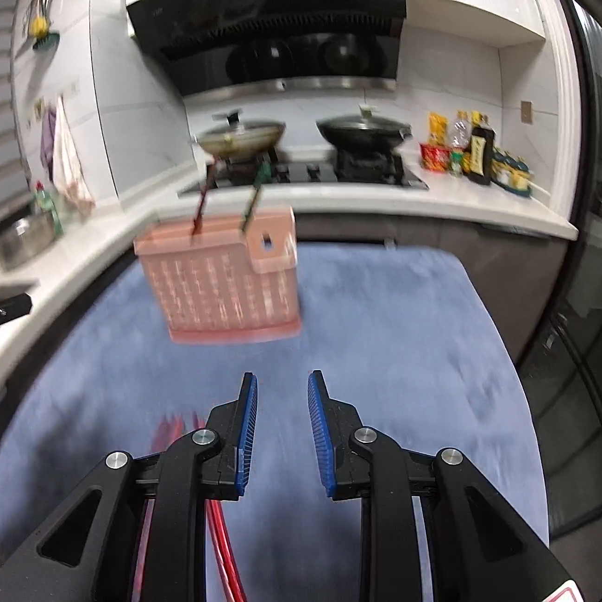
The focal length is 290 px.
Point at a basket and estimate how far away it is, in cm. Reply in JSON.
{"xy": [222, 285], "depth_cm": 32.1}
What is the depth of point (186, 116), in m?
1.048
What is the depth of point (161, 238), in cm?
34.2
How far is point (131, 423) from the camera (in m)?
0.283
